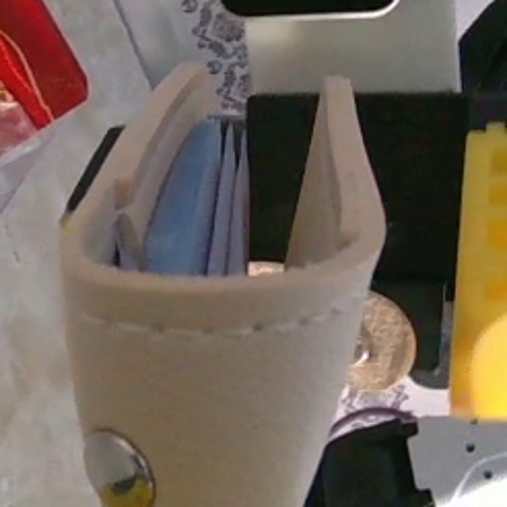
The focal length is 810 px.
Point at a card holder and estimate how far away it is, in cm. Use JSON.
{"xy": [217, 372], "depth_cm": 5.4}
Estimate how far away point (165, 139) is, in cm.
9.5
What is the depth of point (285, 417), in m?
0.06
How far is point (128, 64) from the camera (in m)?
0.66
